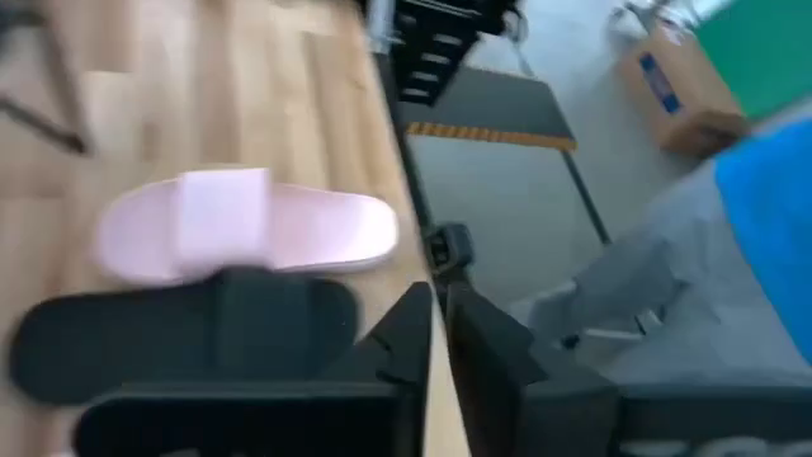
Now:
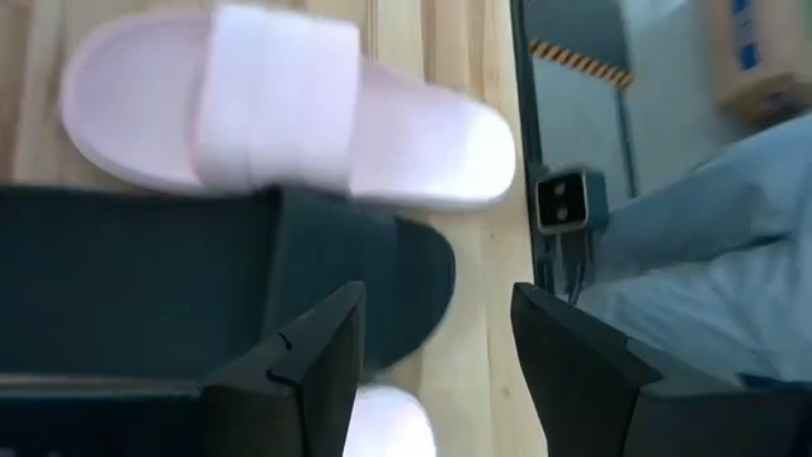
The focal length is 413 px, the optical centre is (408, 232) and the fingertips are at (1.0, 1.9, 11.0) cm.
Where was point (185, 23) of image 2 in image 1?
[163, 186]
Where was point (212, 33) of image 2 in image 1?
[179, 190]
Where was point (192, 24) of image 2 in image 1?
[166, 187]
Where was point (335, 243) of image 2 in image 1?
[263, 299]
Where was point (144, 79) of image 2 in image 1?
[141, 223]
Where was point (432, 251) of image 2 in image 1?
[338, 298]
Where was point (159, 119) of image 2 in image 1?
[150, 244]
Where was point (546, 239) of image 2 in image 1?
[443, 277]
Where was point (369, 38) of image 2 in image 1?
[290, 170]
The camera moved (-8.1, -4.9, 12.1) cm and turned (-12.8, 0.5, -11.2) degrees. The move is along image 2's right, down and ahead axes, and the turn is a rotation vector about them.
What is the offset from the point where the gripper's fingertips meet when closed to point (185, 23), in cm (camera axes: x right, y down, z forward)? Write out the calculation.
In image 1: (163, 186)
Lens distortion: small, but the shift is too small to rely on once the turn is undone
Estimated depth ~ 20.2 cm
Right of the camera ~ -11.1 cm
Down from the camera ~ -10.4 cm
Offset = (right, down, depth) - fingertips = (-11.1, -10.4, 20.2) - (1.0, 1.9, 11.0) = (-12.1, -12.3, 9.2) cm
Is that point where the fingertips would close? no
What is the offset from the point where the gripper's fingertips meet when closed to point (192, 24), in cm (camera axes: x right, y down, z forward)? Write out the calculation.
In image 1: (166, 187)
Lens distortion: small
Corrected for the turn = (166, 187) rotated by (12.8, -0.5, 11.2) degrees = (169, 38)
Parallax in x = 169 - 192 = -23 px
Pixels from centre = 169 - 408 = -239 px
Depth = (focal length * move right - pixels from centre * move ahead) / parallax = (413 * (-8.1) - (-239) * 12.1) / (-23) = (-3345.3 - (-2891.9)) / (-23) = -453.4 / (-23) = 19.7 cm
Right of the camera ~ -10.4 cm
Down from the camera ~ -10.0 cm
Offset = (right, down, depth) - fingertips = (-10.4, -10.0, 19.7) - (1.0, 1.9, 11.0) = (-11.4, -11.9, 8.7) cm
Is that point where the fingertips would close? no
